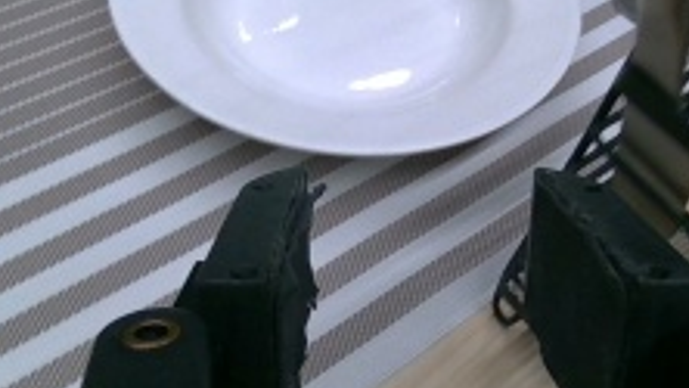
Input: Would you say point (x=172, y=249) sits under 20 centimetres away from the camera?
A) No
B) Yes
Output: A
Input: Would you say the knife @ (x=675, y=7) sits under 26 centimetres away from the camera?
A) No
B) Yes
Output: B
Input: Would you say point (x=575, y=13) sits under 60 centimetres away from the camera?
A) No
B) Yes
Output: B
